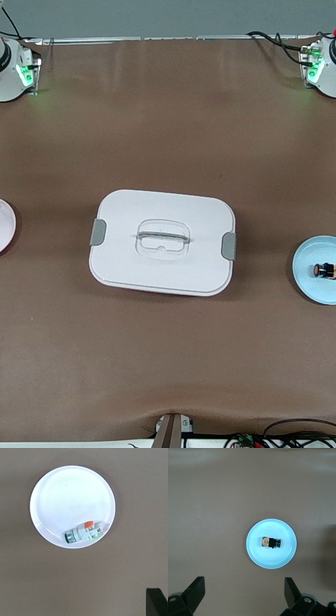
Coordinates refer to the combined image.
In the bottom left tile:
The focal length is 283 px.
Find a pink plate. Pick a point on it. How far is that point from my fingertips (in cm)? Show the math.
Where the fingertips would meet: pixel (63, 594), depth: about 16.4 cm
Pink plate: pixel (57, 497), depth: about 61.9 cm
Ahead = object depth - fingertip depth = 61.9 - 16.4 = 45.5 cm
Right of the fingertips: about -4.1 cm
Down from the fingertips: about -4.7 cm
Total distance = sqrt(ahead^2 + right^2 + down^2) = sqrt(45.5^2 + (-4.1)^2 + (-4.7)^2) = 45.9 cm
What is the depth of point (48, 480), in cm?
60.8
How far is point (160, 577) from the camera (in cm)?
65.3
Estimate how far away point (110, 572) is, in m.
0.654
